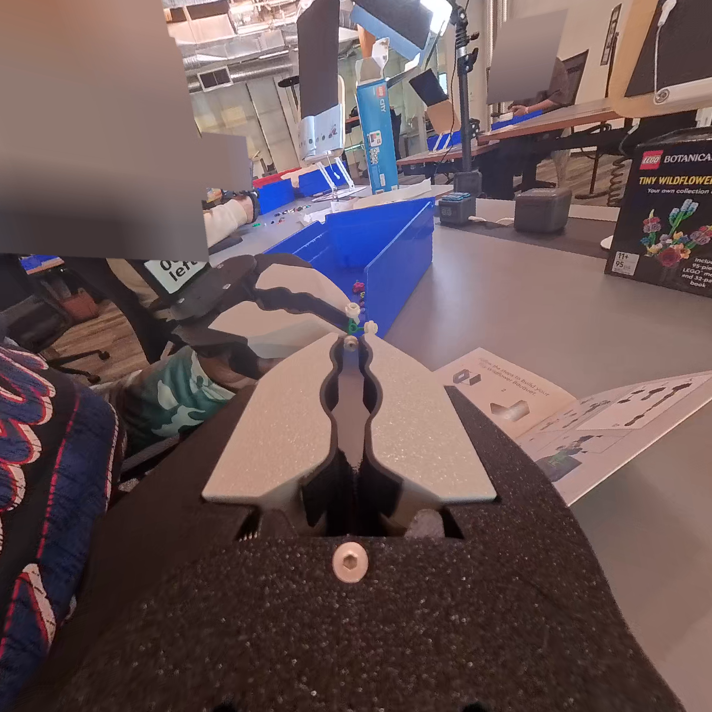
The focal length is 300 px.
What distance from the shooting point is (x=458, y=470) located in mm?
70

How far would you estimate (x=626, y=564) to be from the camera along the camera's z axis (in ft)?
0.50

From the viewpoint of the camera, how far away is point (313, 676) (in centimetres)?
3.9

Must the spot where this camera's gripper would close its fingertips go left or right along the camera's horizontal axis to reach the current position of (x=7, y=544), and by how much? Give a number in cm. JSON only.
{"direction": "left", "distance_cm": 15.2}

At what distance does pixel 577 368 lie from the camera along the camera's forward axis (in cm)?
26.0

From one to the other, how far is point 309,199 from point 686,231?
1395 mm

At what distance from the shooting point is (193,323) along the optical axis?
196 mm

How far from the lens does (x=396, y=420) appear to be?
0.272 feet

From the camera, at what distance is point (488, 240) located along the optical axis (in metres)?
0.55

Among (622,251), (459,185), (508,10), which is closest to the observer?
(622,251)

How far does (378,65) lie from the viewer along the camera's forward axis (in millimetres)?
681

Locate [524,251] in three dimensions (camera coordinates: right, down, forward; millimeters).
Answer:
(266, -164, 471)

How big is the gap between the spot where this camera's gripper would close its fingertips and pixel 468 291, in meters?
0.32

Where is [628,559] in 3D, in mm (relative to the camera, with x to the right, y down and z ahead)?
(139, 104, 153)

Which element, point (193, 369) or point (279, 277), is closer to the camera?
point (279, 277)

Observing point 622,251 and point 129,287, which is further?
point 129,287

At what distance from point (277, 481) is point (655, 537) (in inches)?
8.15

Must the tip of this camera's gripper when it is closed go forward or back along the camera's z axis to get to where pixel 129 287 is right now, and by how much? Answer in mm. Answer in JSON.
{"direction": "forward", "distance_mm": 830}

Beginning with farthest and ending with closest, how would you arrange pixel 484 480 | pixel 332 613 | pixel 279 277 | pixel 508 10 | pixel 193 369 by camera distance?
pixel 508 10
pixel 193 369
pixel 279 277
pixel 484 480
pixel 332 613

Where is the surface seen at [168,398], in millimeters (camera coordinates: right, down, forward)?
(-171, 39, 273)

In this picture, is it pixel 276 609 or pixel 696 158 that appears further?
pixel 696 158

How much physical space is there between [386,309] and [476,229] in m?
0.38

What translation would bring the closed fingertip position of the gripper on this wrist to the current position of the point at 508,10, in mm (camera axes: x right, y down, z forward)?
(2160, -4882, 4079)

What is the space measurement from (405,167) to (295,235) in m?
3.09

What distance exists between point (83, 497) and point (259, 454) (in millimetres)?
182

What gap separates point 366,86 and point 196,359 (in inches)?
31.28

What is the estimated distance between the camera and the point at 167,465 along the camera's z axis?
70 mm
